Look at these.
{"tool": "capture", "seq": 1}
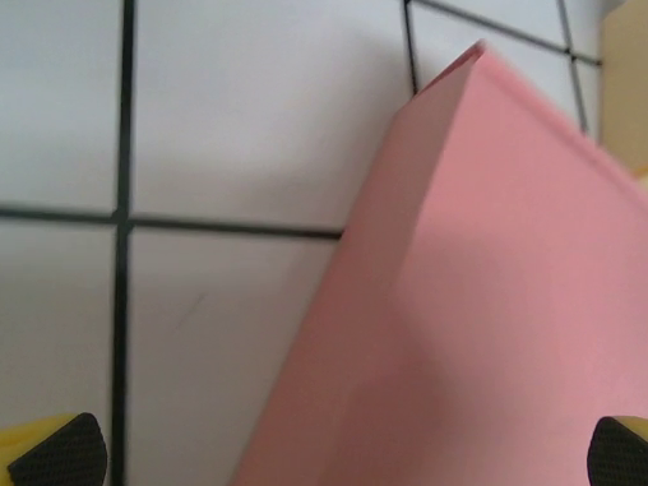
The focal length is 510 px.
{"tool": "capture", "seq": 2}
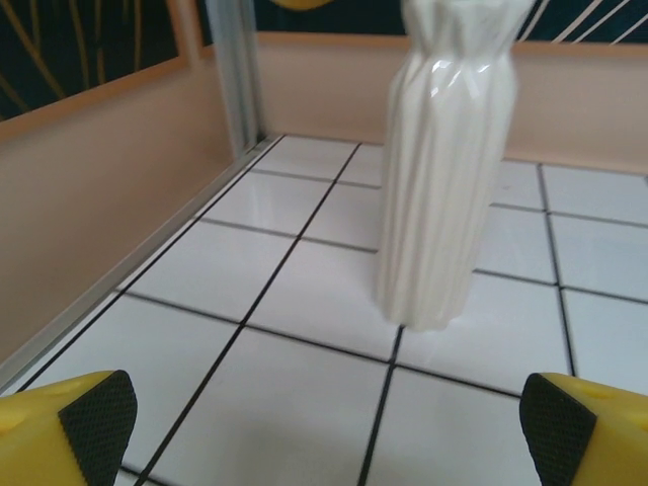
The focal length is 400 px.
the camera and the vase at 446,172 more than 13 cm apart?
Yes

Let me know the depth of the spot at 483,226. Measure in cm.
21.4 cm, roughly.

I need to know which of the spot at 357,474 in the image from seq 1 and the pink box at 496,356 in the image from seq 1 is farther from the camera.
The pink box at 496,356 in the image from seq 1 is more distant.

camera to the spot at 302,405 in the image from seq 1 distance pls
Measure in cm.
About 11.9 cm.

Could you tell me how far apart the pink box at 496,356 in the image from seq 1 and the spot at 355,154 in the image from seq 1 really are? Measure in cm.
8.0 cm

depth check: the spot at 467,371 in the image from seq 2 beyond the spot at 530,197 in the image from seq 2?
No

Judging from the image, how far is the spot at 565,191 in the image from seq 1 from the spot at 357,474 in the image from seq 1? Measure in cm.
Roughly 10.3 cm.

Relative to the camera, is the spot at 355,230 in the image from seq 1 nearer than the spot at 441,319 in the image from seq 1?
No

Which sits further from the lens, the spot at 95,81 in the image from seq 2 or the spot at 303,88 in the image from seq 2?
I'd go with the spot at 303,88 in the image from seq 2.

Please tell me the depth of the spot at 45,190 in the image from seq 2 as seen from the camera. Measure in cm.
29.9 cm or so.

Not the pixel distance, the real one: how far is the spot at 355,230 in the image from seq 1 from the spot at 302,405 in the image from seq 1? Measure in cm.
They're about 5.6 cm apart.

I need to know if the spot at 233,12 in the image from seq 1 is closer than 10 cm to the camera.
No

